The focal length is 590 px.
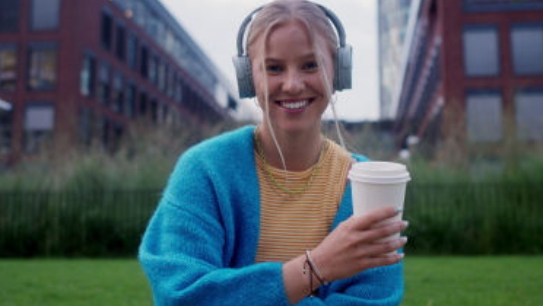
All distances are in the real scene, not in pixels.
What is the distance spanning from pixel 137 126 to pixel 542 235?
460 inches

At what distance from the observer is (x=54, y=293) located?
6250 millimetres

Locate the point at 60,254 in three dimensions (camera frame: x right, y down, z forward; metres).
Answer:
(-4.23, 2.03, 11.96)

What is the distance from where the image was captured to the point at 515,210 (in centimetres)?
1167

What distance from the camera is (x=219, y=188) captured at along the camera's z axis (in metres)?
1.86

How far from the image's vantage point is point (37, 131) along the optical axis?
34.6 metres

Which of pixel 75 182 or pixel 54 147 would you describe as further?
pixel 54 147

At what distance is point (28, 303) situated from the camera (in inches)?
223

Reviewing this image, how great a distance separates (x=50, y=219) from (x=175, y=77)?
4318 cm

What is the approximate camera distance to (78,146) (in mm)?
17871

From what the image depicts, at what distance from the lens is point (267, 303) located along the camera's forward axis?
1546 millimetres

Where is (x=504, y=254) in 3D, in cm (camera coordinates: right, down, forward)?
(453, 197, 1142)

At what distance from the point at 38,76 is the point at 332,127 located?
118 feet

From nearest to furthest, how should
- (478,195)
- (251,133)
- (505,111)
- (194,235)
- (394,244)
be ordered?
(394,244), (194,235), (251,133), (478,195), (505,111)

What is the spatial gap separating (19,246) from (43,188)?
162cm

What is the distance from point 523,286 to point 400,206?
5618 millimetres

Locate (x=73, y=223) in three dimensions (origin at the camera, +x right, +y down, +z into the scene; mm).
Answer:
(-4035, 1442, 12151)

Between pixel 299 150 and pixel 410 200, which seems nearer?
pixel 299 150

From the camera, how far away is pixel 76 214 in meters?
12.2

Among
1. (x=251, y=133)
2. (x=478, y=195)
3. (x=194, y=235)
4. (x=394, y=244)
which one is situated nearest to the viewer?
(x=394, y=244)

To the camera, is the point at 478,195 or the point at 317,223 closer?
the point at 317,223

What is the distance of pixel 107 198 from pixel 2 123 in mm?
25967

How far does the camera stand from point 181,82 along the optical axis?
56.2 meters
